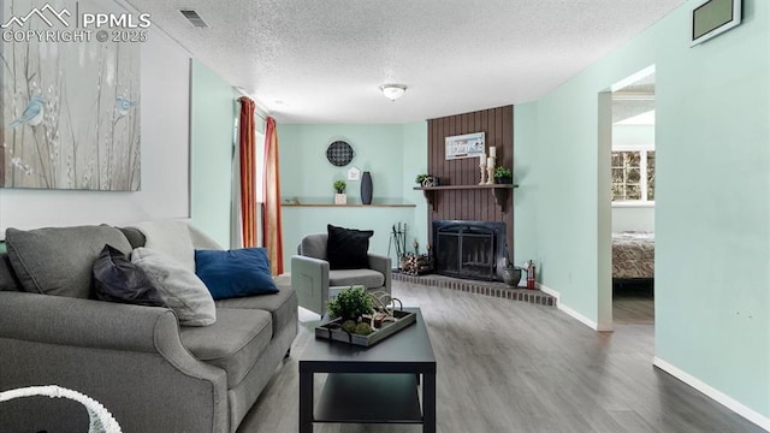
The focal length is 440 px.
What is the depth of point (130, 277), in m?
1.895
